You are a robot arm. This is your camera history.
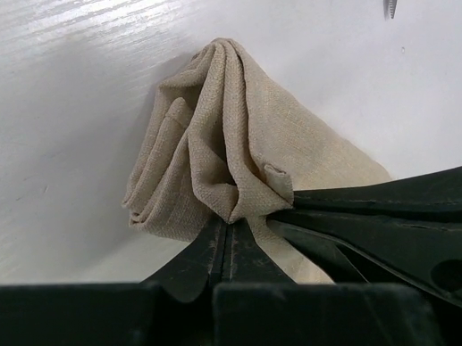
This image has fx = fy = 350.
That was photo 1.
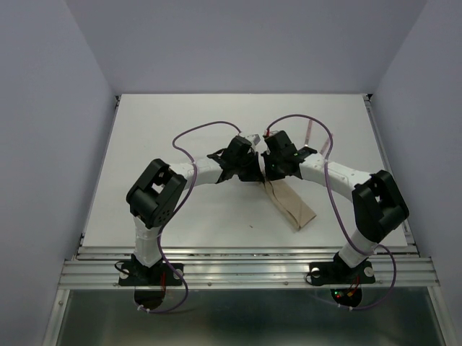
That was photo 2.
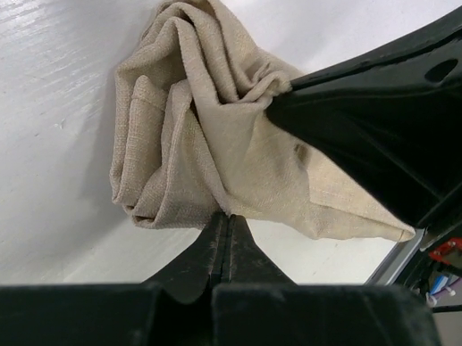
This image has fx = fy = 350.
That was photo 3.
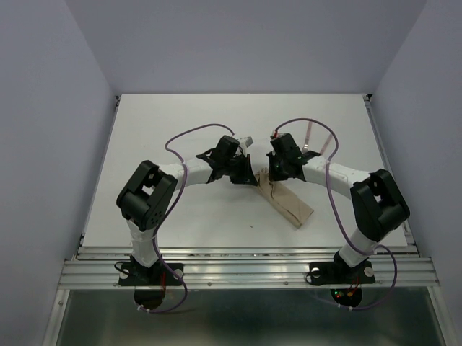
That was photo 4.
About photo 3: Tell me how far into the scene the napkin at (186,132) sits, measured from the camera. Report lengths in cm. Roughly 13.1 centimetres from the viewpoint.
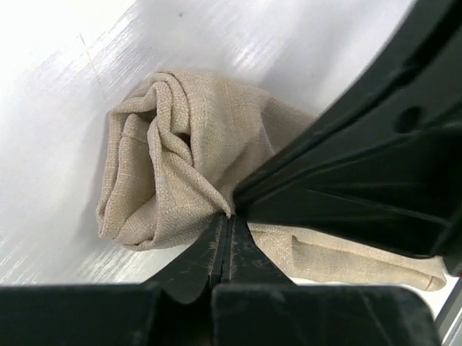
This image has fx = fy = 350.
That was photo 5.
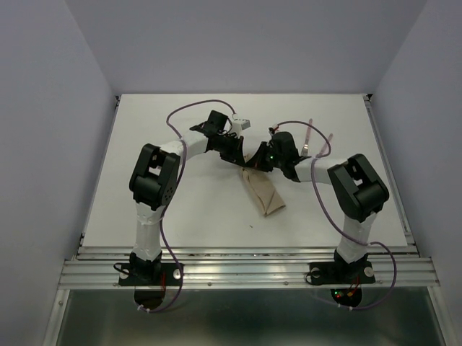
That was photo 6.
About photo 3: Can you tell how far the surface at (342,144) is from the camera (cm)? It's 13.9 centimetres away.
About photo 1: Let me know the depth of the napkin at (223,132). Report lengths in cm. 13.6 centimetres, roughly.
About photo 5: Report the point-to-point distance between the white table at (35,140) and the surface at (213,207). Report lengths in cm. Just about 7.6 centimetres.
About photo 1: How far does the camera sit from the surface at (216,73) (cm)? Its depth is about 13.6 centimetres.
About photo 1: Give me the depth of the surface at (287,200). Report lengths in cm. Approximately 12.6 centimetres.
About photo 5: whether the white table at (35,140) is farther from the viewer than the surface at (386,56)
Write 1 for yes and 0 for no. 1
